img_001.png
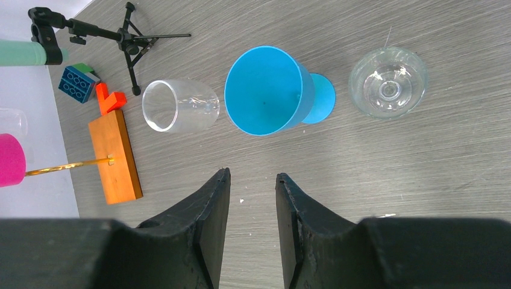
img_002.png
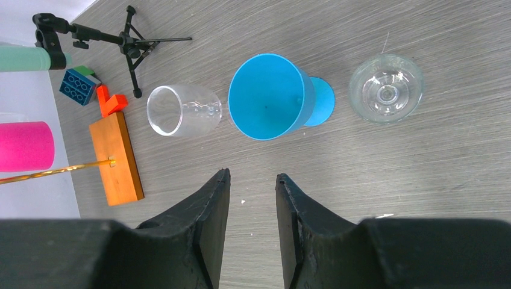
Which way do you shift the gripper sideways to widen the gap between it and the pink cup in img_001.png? right
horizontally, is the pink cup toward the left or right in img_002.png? left
